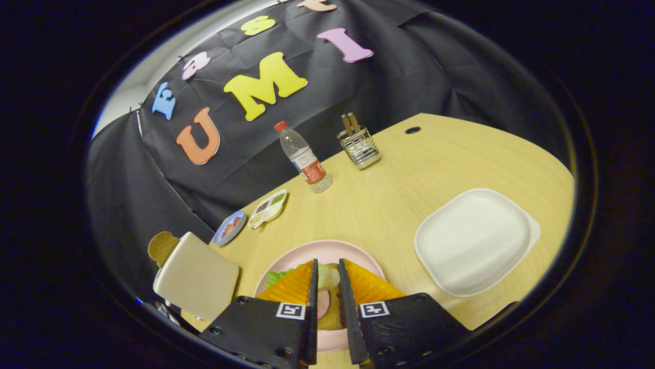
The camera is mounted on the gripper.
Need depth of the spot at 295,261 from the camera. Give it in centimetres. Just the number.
24.5
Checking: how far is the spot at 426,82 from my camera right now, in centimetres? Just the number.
57.2
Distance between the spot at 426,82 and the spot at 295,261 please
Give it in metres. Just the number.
0.995
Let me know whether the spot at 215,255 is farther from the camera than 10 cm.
yes
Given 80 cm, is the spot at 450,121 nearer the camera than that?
yes
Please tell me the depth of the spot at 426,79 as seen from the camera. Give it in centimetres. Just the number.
55.9
